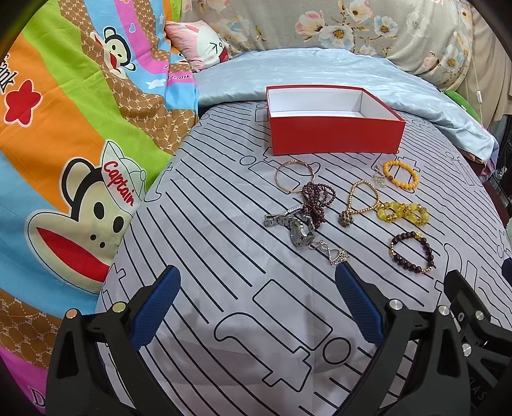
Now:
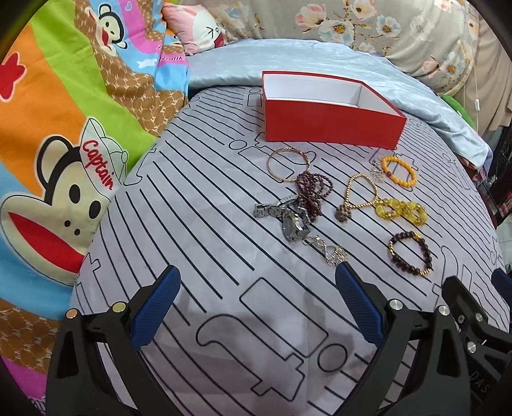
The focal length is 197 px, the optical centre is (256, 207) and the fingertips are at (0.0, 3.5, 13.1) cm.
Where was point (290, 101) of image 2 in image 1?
[294, 117]
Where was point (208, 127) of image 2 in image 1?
[219, 144]
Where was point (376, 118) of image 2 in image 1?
[377, 125]
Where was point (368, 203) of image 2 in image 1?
[369, 207]
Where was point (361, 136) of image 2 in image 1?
[363, 143]
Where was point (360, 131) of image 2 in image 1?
[362, 139]
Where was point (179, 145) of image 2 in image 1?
[193, 163]
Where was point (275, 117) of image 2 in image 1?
[280, 133]
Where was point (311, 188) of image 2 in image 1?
[315, 197]
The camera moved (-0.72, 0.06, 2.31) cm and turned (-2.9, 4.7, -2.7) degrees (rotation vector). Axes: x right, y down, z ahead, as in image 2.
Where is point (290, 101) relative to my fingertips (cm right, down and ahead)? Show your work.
Same point in image 1: (294, 117)
Lens distortion: too large to triangulate
Depth: about 22.1 cm
Right of the camera: about 4.3 cm
Down from the camera: about -13.4 cm
From the fingertips = (right, down, depth) - fingertips = (4.3, -13.4, 22.1) - (0.0, 3.5, 13.1) = (4.3, -16.9, 9.0) cm
Between the fingers? no
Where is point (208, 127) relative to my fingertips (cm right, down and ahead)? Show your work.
Same point in image 1: (219, 144)
Lens distortion: small
Without the rotation = (219, 144) rotated by (2.9, -4.7, 2.7) degrees = (205, 129)
Disparity in x = 205 - 208 = -3 px, too small to triangulate
Depth: about 30.3 cm
Right of the camera: about -8.0 cm
Down from the camera: about -13.5 cm
From the fingertips = (right, down, depth) - fingertips = (-8.0, -13.5, 30.3) - (0.0, 3.5, 13.1) = (-8.0, -17.0, 17.2) cm
Between the fingers? no
